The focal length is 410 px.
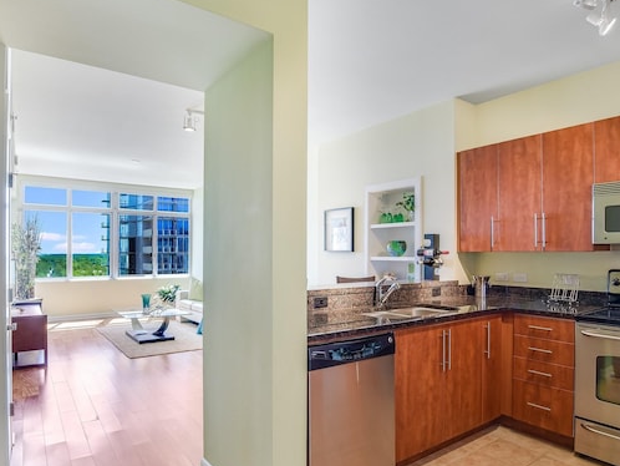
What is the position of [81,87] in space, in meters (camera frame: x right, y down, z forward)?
(-2.02, -1.28, 3.67)

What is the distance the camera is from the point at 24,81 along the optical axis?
3.52m

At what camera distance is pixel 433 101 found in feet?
13.1

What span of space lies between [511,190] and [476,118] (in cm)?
97

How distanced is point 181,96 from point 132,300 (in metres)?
5.86

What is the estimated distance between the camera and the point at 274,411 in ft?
5.96

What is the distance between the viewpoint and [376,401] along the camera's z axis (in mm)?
2177

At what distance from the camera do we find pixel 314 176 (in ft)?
19.0

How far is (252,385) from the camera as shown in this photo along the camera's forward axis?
196 centimetres

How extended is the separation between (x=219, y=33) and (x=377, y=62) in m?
1.69

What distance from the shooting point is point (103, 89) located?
12.1 ft

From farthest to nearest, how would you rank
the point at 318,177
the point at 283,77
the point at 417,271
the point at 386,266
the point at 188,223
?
the point at 188,223 > the point at 318,177 > the point at 386,266 > the point at 417,271 > the point at 283,77

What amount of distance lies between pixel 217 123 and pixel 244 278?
954 mm

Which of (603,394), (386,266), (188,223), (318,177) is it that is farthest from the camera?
(188,223)

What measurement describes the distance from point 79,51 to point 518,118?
346 centimetres

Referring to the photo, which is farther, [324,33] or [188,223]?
[188,223]

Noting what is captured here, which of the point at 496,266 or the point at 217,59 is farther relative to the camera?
the point at 496,266

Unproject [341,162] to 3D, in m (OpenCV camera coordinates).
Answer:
(0.41, -0.90, 5.26)

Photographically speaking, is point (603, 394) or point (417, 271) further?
point (417, 271)

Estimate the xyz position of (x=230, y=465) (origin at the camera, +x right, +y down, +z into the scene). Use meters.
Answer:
(-0.43, 1.25, 2.14)

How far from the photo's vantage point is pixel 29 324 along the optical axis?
457 cm

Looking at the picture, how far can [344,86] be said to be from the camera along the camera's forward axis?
3724mm

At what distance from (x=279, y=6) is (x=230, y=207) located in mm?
994
